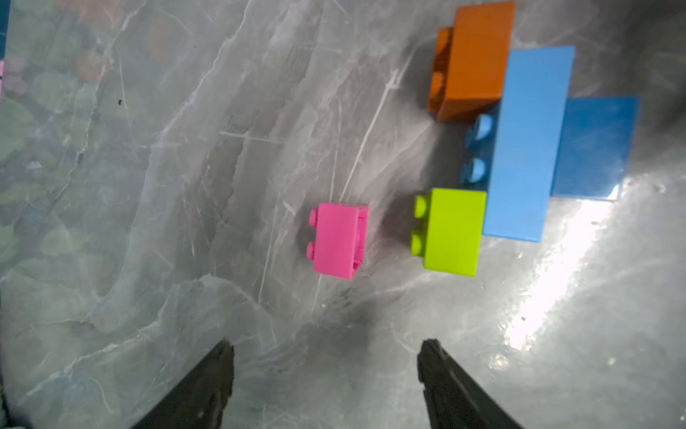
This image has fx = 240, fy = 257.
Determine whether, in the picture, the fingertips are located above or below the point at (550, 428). Above.
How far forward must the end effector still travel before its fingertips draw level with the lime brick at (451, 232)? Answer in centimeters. 2.1 centimeters.
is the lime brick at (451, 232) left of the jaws No.
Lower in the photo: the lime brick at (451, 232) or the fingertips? The fingertips.
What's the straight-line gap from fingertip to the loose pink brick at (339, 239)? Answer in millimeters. 43 millimeters.
